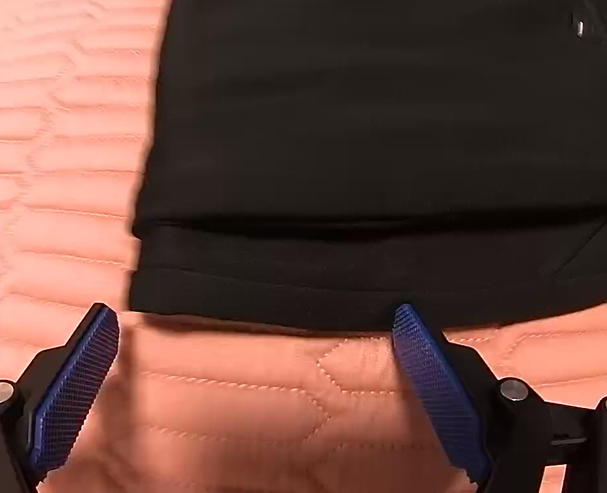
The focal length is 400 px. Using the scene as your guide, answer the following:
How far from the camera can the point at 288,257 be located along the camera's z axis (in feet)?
0.47

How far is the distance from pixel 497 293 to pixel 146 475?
14.5cm

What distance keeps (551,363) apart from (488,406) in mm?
89

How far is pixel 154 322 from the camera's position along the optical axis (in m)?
0.14

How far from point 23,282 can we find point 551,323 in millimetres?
226

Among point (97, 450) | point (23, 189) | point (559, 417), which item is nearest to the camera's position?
point (559, 417)

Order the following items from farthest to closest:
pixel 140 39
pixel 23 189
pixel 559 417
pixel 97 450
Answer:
pixel 140 39 > pixel 23 189 > pixel 97 450 > pixel 559 417

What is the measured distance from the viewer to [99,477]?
0.387ft

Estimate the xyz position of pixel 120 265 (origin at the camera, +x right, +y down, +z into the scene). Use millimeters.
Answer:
(-73, 9, 151)

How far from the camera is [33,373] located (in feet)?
0.25

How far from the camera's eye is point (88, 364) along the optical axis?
95mm

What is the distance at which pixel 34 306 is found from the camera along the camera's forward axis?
0.14 metres

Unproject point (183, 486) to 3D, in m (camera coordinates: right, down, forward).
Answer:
(-0.039, 0.087, 0.120)

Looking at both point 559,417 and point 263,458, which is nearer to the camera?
point 559,417

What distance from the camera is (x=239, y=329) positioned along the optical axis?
142 mm

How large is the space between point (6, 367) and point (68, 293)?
0.151 ft

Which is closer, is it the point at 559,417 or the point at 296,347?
the point at 559,417

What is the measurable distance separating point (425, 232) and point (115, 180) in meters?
0.13

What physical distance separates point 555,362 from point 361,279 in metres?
0.09

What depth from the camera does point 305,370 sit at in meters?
0.14

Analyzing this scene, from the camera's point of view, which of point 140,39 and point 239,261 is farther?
point 140,39

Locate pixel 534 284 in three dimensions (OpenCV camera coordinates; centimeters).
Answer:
(9.2, 1.7, 14.2)

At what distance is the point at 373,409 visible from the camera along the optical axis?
0.13 meters
